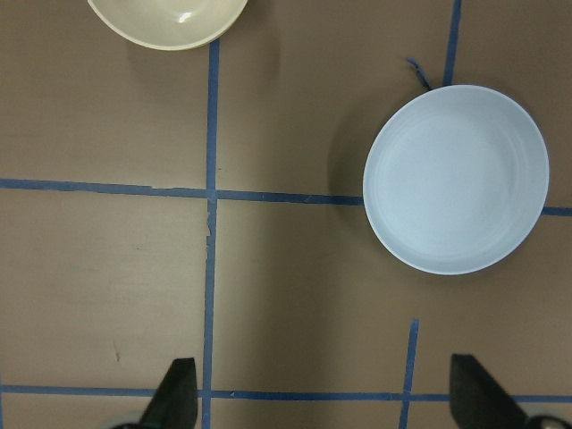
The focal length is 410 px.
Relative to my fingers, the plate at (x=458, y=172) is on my right.
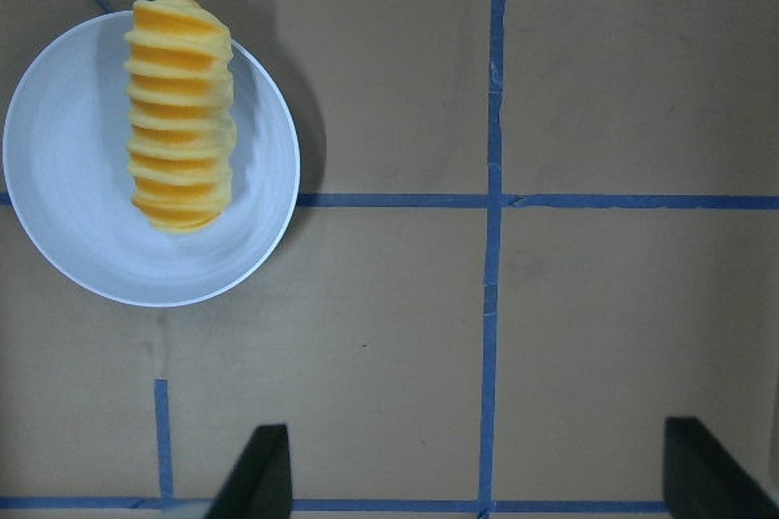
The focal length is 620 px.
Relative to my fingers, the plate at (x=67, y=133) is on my left.
